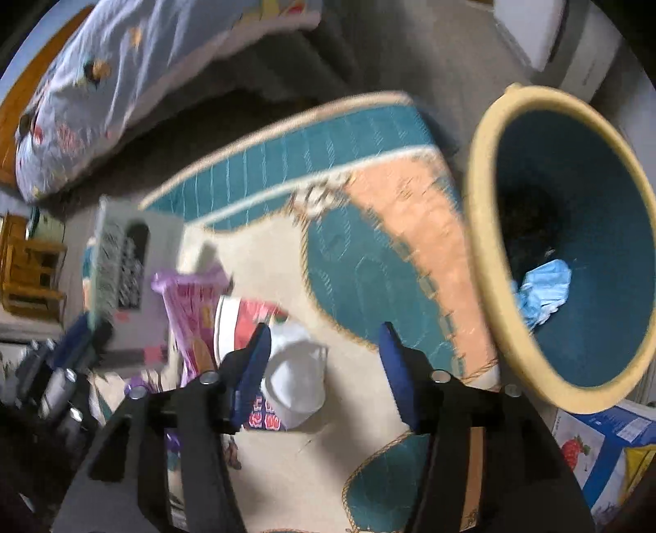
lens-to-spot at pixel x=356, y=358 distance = 15.5 cm.
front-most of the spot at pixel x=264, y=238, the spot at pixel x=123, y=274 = The spot at pixel x=123, y=274.
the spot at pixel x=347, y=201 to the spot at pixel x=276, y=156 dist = 7.7 cm.
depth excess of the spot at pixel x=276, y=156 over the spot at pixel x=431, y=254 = 4.4 cm.
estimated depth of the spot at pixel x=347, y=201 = 17.1 cm.
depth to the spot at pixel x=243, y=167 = 20.1 cm.
